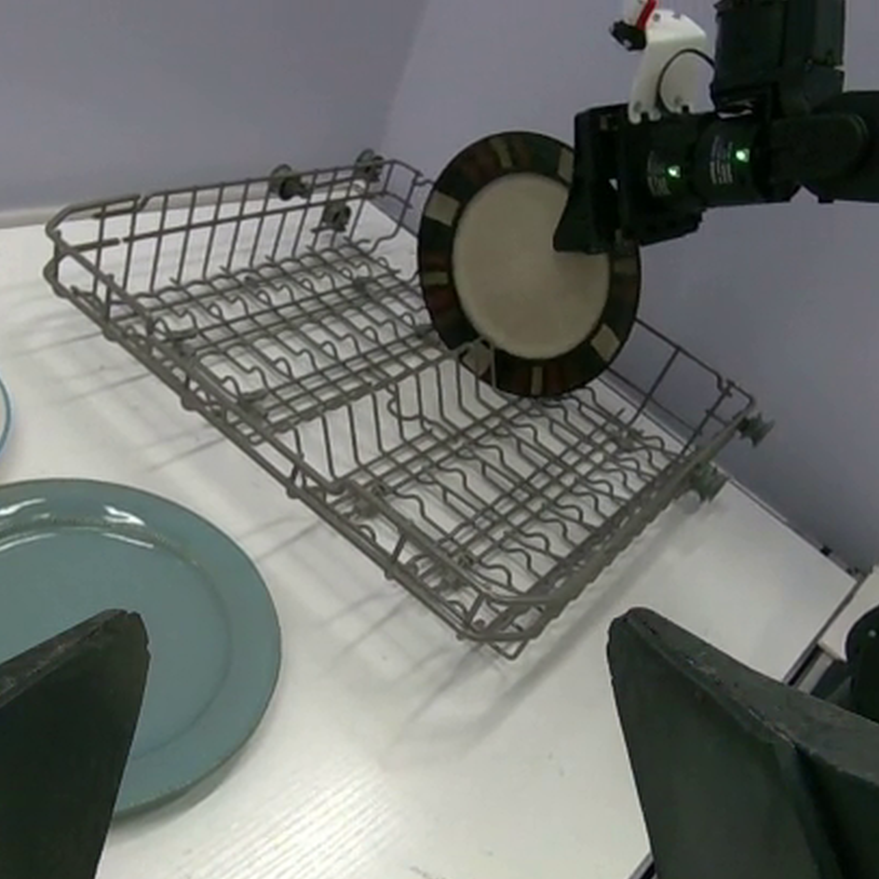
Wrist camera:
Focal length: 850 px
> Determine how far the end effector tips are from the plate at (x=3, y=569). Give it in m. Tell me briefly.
It's 0.394 m.
